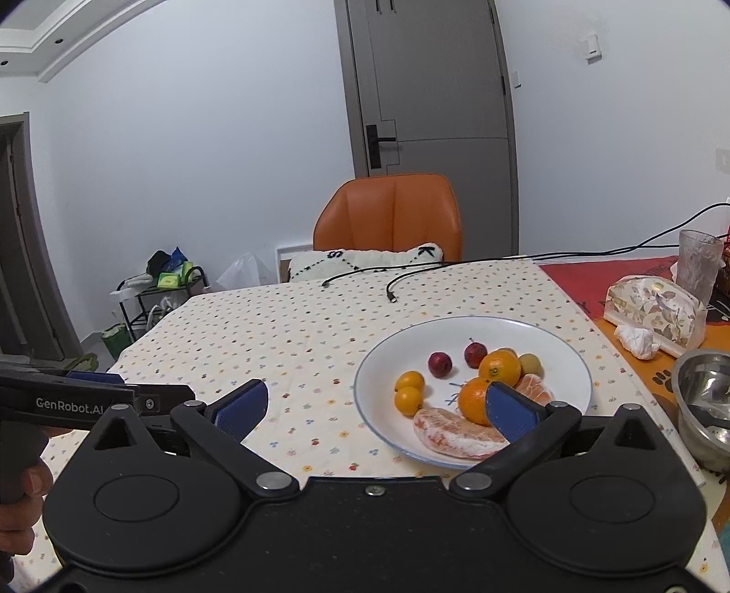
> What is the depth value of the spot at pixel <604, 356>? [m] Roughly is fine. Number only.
0.31
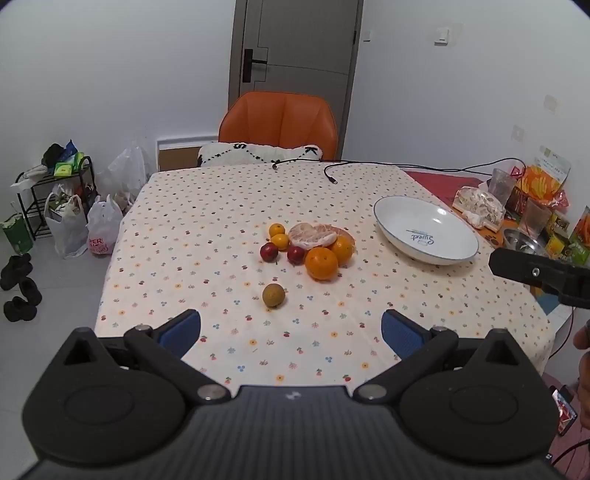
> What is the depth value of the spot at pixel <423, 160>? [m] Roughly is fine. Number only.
1.27
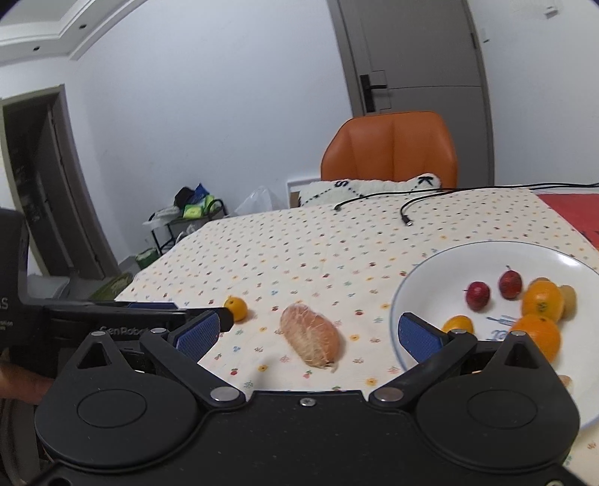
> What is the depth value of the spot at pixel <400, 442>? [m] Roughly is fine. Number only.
0.04
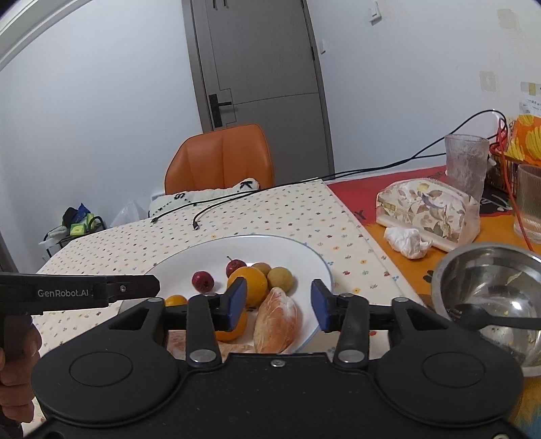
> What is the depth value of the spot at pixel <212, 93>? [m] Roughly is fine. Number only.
1.52
